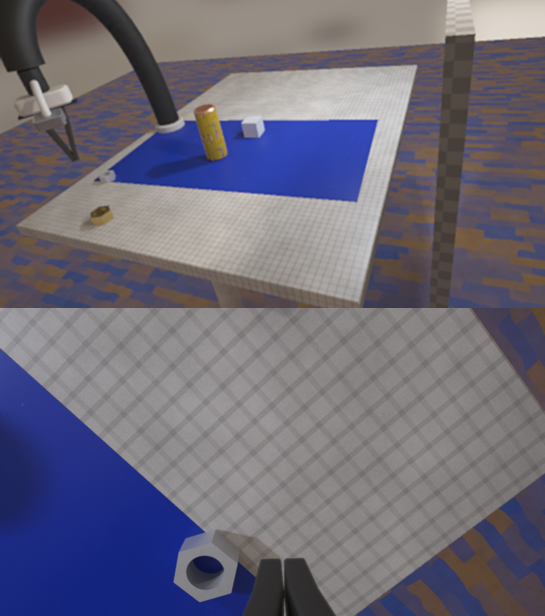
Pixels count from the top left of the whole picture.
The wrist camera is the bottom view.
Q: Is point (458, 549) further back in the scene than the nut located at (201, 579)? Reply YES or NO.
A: YES.
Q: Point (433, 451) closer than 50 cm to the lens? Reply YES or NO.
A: YES.
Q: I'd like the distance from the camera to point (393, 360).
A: Estimated at 19.6 cm.
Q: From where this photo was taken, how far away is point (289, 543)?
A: Estimated at 22.1 cm.
